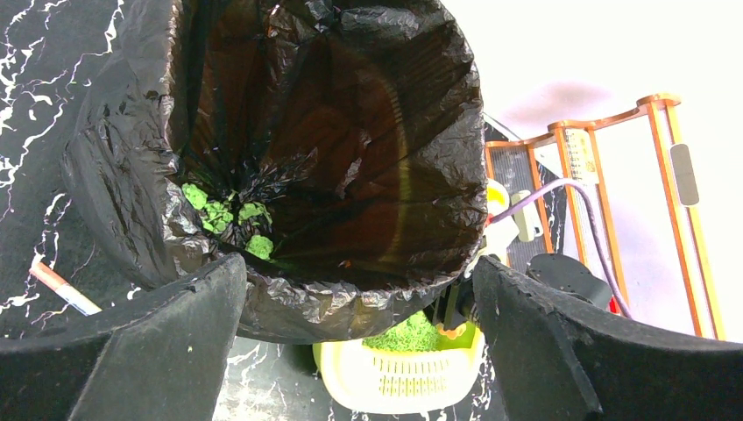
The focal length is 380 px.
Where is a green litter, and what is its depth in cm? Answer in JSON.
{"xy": [413, 337], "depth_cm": 60.9}
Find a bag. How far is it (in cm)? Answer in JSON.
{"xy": [298, 104], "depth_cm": 42.5}
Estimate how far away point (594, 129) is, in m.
0.735
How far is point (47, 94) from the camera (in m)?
0.399
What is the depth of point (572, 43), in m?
0.637
